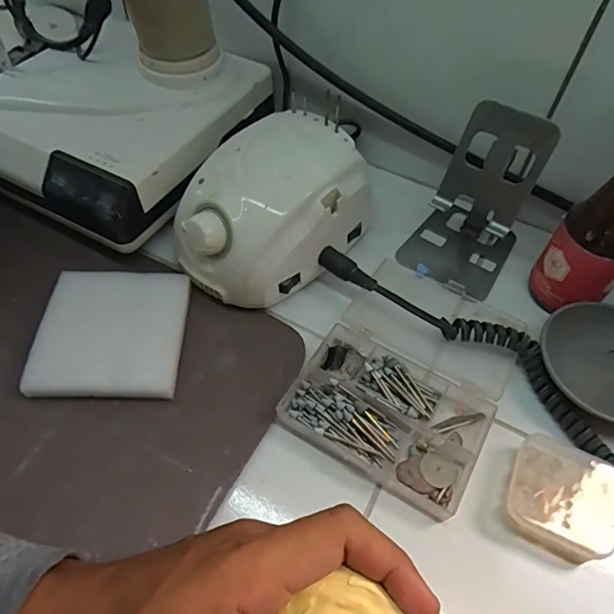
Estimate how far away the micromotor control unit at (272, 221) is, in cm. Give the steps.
Endpoints: (190, 278), (353, 140)
Real size ~ 15.7 cm
Apparent size = sqrt((353 - 190)**2 + (278 - 140)**2) = 214 px
Focal length ~ 480 px
Distance = focal length * real size / apparent size = 480 * 15.7 / 214 = 35.2 cm
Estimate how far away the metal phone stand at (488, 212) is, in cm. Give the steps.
Endpoints: (527, 112), (439, 282)
Real size ~ 13.8 cm
Apparent size = sqrt((527 - 439)**2 + (282 - 112)**2) = 191 px
Distance = focal length * real size / apparent size = 480 * 13.8 / 191 = 34.7 cm
